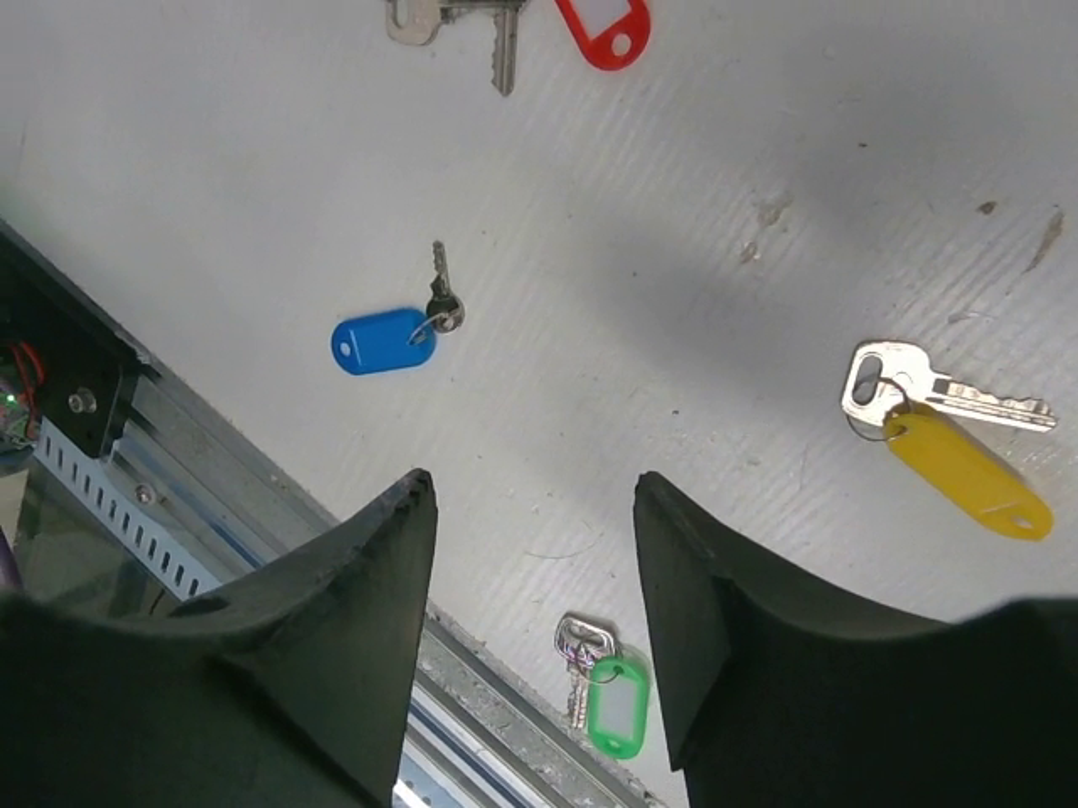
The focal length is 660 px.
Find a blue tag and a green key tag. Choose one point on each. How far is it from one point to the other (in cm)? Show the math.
Blue tag: pixel (376, 344), depth: about 25.2 cm
Green key tag: pixel (619, 685), depth: about 25.0 cm
Gap across the image: about 16.1 cm
Depth gap = 25.2 - 25.0 = 0.2 cm
Distance = sqrt(gap across the image^2 + depth gap^2) = sqrt(16.1^2 + 0.2^2) = 16.1 cm
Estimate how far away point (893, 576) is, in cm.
20.2
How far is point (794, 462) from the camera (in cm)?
20.5
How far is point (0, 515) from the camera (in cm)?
40.0
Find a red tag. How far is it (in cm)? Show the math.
Location: (612, 29)
Opposite edges: (573, 35), (649, 35)
Size in pixels = 649 - 573 = 76 px
Real size: about 2.3 cm
Distance = focal length * real size / size in pixels = 660 * 2.3 / 76 = 20.0 cm
